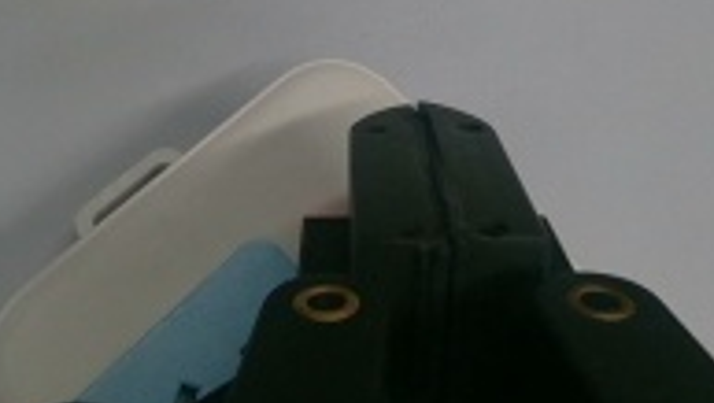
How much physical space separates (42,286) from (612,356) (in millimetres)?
67

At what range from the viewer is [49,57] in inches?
5.45

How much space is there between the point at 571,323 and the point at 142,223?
5.7cm

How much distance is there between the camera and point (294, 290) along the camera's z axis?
0.248 feet

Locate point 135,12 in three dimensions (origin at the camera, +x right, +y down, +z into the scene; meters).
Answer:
(-0.041, -0.035, 0.145)

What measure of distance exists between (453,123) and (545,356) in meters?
0.037

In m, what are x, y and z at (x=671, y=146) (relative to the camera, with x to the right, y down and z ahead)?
(0.065, -0.012, 0.167)

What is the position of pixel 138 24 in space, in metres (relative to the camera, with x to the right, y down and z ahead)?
(-0.040, -0.033, 0.145)

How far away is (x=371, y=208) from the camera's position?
0.085 meters

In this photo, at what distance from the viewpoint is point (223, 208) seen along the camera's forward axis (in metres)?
0.108

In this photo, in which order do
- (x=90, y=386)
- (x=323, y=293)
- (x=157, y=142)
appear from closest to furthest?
(x=323, y=293), (x=90, y=386), (x=157, y=142)

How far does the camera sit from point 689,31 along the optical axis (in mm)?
179

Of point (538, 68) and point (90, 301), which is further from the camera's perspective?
point (538, 68)

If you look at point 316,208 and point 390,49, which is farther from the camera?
point 390,49

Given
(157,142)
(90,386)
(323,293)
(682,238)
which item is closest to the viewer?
(323,293)

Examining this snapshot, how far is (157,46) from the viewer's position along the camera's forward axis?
0.144 m

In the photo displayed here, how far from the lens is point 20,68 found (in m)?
0.136

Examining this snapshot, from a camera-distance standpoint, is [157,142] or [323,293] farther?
[157,142]

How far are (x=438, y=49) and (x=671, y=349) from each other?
3.99 inches

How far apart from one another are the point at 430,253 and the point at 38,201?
0.078m

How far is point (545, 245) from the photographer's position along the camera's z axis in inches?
3.20

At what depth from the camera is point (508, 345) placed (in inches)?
3.25
